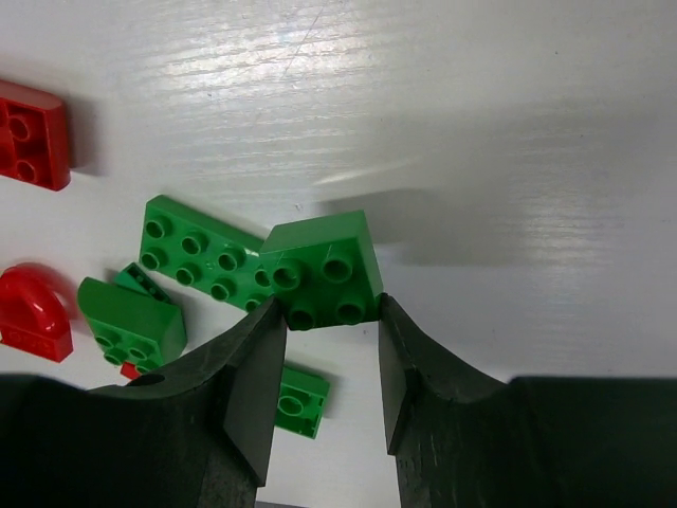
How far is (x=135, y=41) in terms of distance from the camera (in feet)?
0.47

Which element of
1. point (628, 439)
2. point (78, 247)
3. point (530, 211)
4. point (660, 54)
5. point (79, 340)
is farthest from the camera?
point (79, 340)

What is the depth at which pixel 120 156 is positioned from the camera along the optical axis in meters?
0.17

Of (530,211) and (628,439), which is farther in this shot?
(530,211)

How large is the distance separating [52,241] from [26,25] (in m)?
0.09

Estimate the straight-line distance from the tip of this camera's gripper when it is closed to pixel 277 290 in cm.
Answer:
2.7

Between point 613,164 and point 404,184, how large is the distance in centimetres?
6.7

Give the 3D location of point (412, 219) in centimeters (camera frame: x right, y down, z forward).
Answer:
(2.4, -1.2, 15.4)

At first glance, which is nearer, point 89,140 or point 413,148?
point 413,148

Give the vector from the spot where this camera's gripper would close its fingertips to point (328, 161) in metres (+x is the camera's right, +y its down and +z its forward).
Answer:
(-0.001, -0.052, 0.001)

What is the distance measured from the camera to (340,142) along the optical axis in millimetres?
147

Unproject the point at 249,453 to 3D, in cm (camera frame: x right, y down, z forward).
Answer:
(-2.2, 4.5, 9.1)

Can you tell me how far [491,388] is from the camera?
6.7 cm

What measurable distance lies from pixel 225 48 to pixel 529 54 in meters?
0.10

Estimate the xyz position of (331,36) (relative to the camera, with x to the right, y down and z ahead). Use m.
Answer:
(-0.005, -0.068, 0.132)

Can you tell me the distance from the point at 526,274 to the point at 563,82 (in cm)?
6.8

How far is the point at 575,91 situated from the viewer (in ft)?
0.41

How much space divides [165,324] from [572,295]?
0.549ft

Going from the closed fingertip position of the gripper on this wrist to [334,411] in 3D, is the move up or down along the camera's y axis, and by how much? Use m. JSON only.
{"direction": "down", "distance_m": 0.062}

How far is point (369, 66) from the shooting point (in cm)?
13.3

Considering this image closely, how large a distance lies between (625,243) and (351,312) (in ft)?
0.32

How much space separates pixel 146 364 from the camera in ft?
0.61

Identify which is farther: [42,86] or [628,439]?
[42,86]

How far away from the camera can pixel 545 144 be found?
0.438 ft

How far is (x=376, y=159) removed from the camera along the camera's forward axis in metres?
0.15

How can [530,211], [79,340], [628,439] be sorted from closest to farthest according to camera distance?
[628,439], [530,211], [79,340]

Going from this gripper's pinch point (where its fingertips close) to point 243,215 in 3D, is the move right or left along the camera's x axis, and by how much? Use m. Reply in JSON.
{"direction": "left", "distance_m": 0.036}
